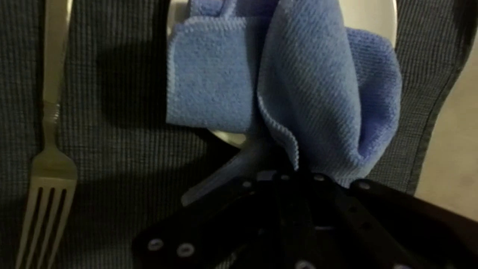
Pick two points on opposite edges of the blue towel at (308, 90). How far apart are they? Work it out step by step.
True size ≈ 12.2 cm
Endpoints: (168, 106), (400, 80)
Size in pixels = sqrt((400 - 168)^2 + (106 - 80)^2) = 233 px
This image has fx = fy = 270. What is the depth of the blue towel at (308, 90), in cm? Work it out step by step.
Depth = focal length * true size / size in pixels = 270 * 12.2 / 233 = 14.1 cm
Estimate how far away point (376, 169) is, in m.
0.210
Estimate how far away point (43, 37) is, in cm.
15.0
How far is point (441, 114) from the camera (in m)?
0.213
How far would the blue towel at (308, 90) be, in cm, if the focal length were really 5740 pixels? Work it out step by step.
Depth = focal length * true size / size in pixels = 5740 * 12.2 / 233 = 300.5 cm
